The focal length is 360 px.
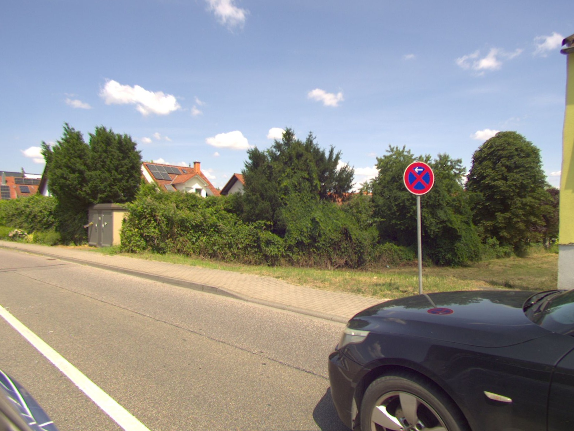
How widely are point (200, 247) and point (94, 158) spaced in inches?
301

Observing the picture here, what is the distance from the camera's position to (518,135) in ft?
114

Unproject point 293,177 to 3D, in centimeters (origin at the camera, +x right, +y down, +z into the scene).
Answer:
(38, -216, 2085)

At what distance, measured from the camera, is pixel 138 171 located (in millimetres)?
22075

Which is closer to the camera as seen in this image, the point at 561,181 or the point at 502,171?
the point at 561,181

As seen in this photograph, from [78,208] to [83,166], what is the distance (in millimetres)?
2303

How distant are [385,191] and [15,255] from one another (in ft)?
75.3

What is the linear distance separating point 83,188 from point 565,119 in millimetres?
19901

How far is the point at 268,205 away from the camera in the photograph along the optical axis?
19214mm

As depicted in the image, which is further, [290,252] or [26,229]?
[26,229]

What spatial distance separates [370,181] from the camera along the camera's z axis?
3335cm

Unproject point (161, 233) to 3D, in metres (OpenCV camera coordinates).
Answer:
(-5.45, 0.77, 15.90)

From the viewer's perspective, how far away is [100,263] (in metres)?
12.4

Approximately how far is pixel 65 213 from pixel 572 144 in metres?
23.6

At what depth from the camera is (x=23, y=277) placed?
10.2 m

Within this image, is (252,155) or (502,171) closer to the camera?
(252,155)

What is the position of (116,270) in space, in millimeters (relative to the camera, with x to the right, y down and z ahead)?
(-5147, 1626, 11037)

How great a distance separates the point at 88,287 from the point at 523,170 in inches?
1423

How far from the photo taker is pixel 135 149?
2083 cm

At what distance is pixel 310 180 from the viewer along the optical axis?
21.0 meters

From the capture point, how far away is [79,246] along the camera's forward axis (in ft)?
66.5

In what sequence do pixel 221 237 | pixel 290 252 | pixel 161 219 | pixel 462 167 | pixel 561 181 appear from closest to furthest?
pixel 561 181
pixel 161 219
pixel 221 237
pixel 290 252
pixel 462 167

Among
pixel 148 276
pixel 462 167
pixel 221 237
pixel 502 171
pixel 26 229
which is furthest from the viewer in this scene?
pixel 502 171
